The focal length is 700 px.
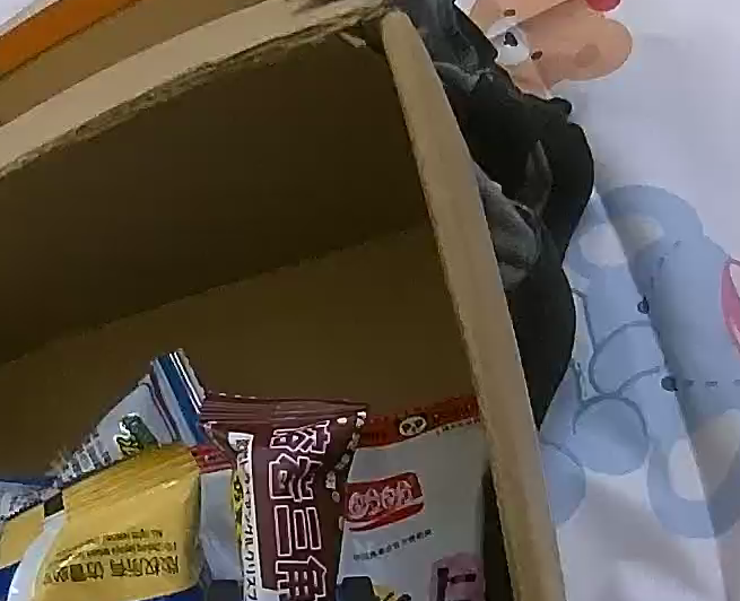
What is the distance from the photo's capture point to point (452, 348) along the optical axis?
20.7 cm

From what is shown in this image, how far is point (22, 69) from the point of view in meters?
0.302

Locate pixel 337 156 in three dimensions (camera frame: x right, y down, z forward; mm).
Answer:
(-8, -36, 171)

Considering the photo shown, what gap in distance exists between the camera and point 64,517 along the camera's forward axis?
0.143 metres

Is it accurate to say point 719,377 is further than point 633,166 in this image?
No

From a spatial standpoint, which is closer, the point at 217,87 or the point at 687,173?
the point at 217,87

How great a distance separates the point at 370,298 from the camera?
0.218 metres

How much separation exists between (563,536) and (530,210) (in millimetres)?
99

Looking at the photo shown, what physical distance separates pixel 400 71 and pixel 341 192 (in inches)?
2.76

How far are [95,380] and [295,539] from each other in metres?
0.157

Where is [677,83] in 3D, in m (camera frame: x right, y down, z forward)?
(0.122, -0.090, 0.249)

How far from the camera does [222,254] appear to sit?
0.212 m

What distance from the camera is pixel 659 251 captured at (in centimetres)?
22.4

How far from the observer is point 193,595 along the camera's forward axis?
129 mm

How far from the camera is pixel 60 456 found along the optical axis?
0.237m

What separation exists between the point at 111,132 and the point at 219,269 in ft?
0.281

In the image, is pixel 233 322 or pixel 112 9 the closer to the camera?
pixel 233 322

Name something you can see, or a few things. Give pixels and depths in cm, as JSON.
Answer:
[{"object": "white-and-red pack", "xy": [423, 531], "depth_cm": 16.2}, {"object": "blue-and-yellow bag", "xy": [89, 590], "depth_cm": 13.0}, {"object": "dark cloth", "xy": [527, 171], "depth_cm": 23.3}, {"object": "brown-and-white snack pack", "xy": [288, 531], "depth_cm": 11.2}]
